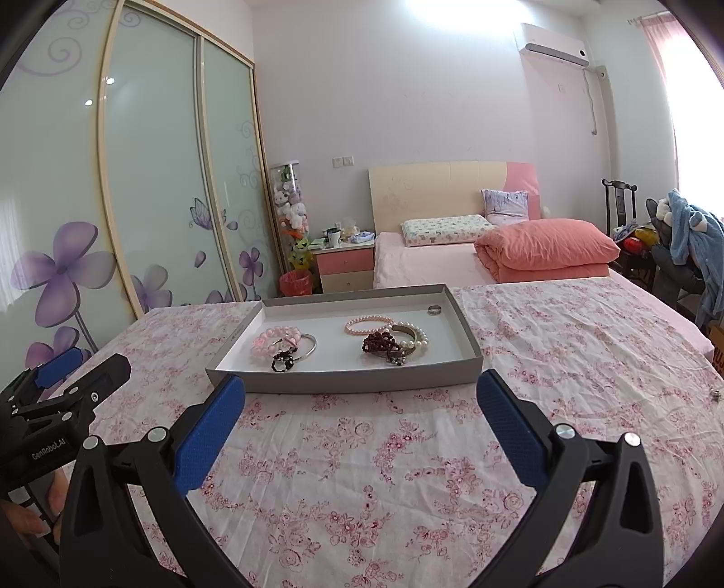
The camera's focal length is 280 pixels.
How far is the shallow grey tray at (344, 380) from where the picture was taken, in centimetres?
28.3 cm

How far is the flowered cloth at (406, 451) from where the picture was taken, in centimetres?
21.5 cm

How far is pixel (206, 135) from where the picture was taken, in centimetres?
130.2 cm

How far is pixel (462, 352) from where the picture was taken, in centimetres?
32.9 cm

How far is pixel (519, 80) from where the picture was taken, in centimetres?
165.5 cm

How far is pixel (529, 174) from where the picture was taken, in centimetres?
195.1 cm

